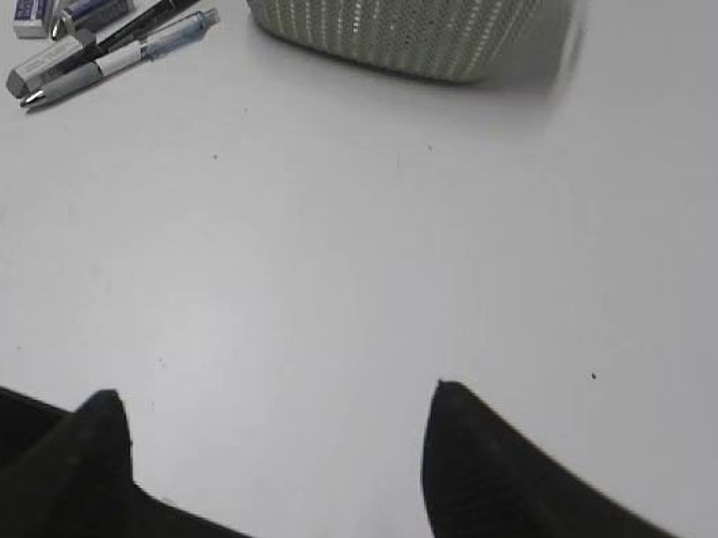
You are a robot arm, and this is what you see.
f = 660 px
gripper advance to level with the pen holder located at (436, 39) - 0.33 metres
the pen holder left or right of hand - right
wrist frame vert delta from the gripper axis to the pen holder - up: 0.05 metres
